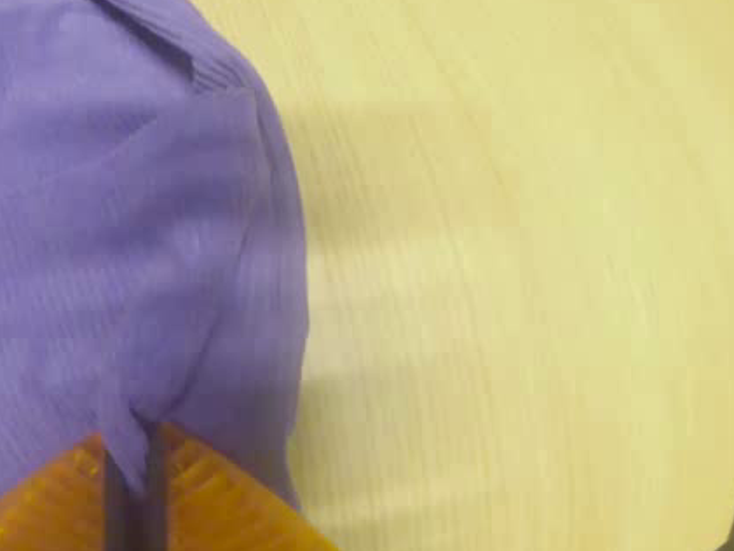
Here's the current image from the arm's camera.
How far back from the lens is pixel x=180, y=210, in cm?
12.4 cm
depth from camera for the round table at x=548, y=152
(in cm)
17.6 cm
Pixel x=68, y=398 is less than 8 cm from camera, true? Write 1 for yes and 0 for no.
0
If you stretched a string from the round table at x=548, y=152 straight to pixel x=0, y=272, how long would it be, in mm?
163 mm
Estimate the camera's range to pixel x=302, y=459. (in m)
0.126 m
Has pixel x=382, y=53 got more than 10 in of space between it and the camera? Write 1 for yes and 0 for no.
0
